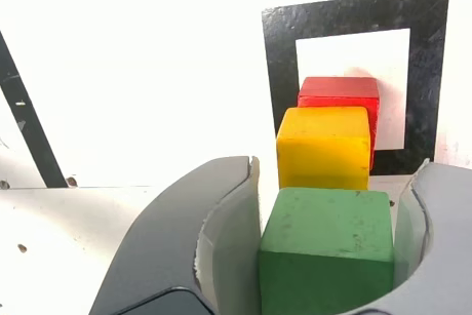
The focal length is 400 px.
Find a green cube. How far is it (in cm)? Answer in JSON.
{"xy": [326, 249], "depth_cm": 11.5}
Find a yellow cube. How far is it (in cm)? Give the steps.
Position in the image: (324, 142)
Edge pixels: (277, 148), (369, 148)
Size in the image = 369 - 277 = 92 px
Real size ~ 3.9 cm
Distance = focal length * real size / size in the image = 400 * 3.9 / 92 = 17.0 cm
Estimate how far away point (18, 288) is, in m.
0.394
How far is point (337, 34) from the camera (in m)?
0.220
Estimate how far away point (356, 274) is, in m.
0.113
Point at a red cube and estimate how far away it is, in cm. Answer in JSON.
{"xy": [319, 90], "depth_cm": 21.0}
